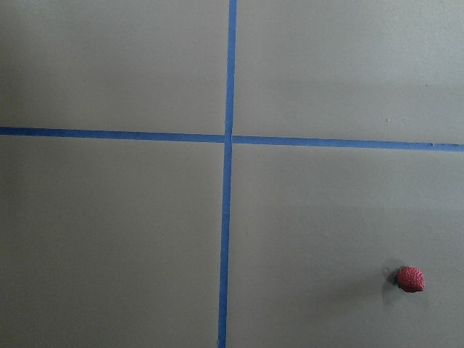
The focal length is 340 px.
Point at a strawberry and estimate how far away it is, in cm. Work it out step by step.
Location: (409, 277)
Opposite edges: (409, 267), (409, 292)
Apparent size = 292 − 267 = 25 px
Real size ≈ 3.0 cm
Distance from the camera = focal length × real size ÷ apparent size = 340 × 3.0 ÷ 25 = 40.8 cm
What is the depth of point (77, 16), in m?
0.436
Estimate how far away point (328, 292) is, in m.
0.423
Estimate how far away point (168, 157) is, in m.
0.428
